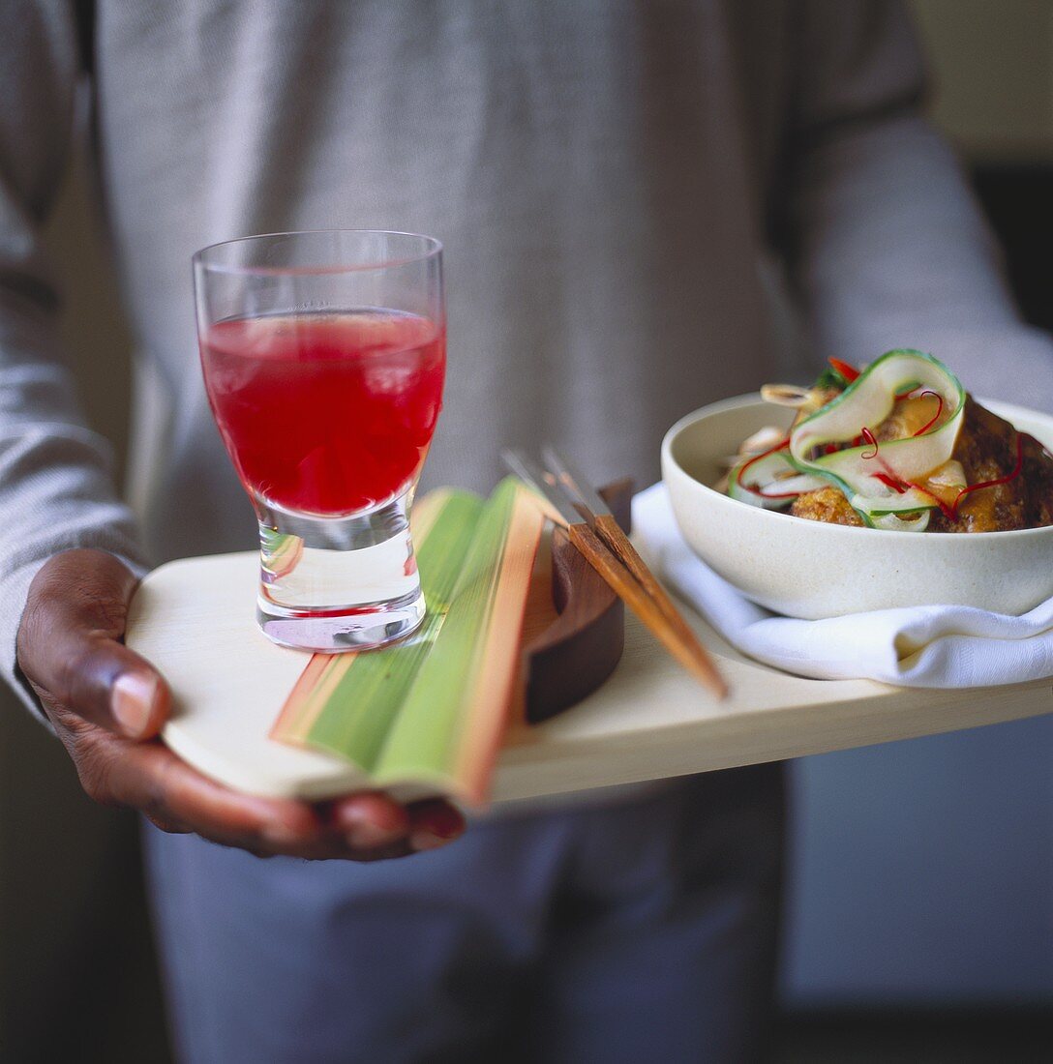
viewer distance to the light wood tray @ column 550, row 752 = 47 cm
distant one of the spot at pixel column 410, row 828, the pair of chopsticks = the pair of chopsticks
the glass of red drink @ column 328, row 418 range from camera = 52 cm
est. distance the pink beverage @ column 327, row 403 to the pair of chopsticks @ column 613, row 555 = 11 cm
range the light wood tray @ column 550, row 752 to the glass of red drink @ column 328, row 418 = 13 cm
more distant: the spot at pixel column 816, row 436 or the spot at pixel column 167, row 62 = the spot at pixel column 167, row 62
